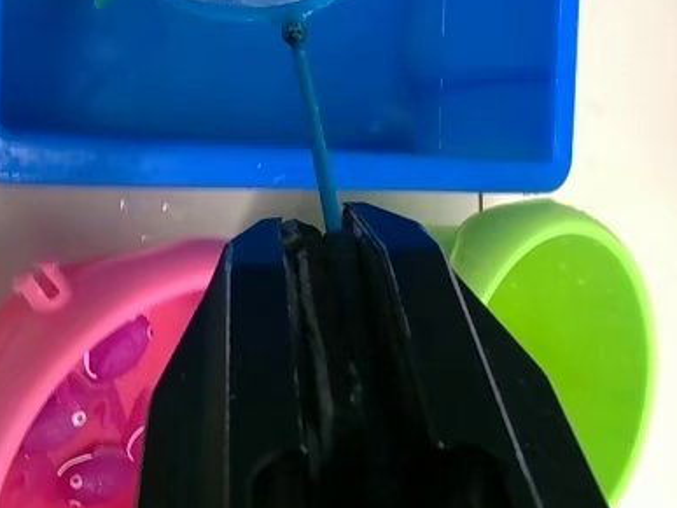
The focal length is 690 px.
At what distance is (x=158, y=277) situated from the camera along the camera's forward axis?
0.145 meters

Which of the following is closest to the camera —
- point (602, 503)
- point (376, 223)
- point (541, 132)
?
point (602, 503)

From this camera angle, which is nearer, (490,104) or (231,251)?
(231,251)

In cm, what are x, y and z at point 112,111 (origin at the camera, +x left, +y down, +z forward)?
(6.9, -4.3, 20.0)

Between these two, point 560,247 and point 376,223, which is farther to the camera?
point 560,247

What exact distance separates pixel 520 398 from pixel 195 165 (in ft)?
0.385

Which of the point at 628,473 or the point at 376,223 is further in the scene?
the point at 628,473

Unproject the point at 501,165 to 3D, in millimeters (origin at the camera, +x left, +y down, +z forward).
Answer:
(-53, -29, 229)

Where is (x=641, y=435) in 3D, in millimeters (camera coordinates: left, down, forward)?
(-107, 64, 260)

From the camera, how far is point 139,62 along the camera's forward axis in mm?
201

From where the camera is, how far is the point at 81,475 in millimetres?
196

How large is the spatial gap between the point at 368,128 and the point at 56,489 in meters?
0.166

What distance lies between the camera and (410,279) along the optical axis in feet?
0.231

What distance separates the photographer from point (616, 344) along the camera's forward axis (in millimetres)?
262

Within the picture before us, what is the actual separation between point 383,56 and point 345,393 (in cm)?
22.3

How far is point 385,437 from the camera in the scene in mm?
64

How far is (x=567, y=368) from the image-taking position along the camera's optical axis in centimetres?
27.2

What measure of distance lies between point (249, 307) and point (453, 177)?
16.0cm

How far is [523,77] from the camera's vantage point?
24.2 centimetres

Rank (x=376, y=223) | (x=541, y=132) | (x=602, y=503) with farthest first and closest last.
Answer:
1. (x=541, y=132)
2. (x=376, y=223)
3. (x=602, y=503)

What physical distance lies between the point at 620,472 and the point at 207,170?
0.188 m

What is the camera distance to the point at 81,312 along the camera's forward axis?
0.137 meters
